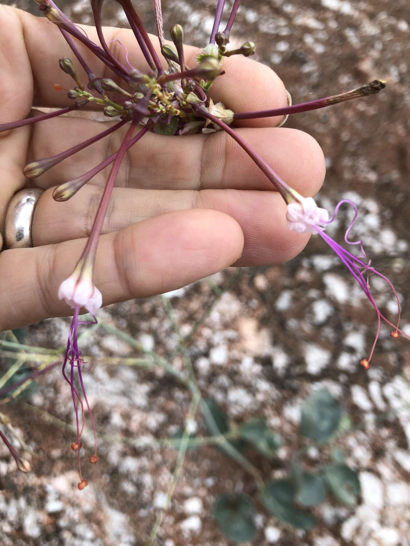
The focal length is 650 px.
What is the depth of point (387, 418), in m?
0.28
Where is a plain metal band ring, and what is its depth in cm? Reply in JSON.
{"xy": [21, 218], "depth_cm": 23.0}
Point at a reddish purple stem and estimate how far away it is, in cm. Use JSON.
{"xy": [73, 150], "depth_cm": 20.5}
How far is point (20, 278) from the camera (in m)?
0.21
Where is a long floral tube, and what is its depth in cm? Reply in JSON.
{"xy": [316, 103], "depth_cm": 19.6}
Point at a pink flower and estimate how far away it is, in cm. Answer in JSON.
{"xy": [81, 292], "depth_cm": 17.7}
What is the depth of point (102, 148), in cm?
24.2
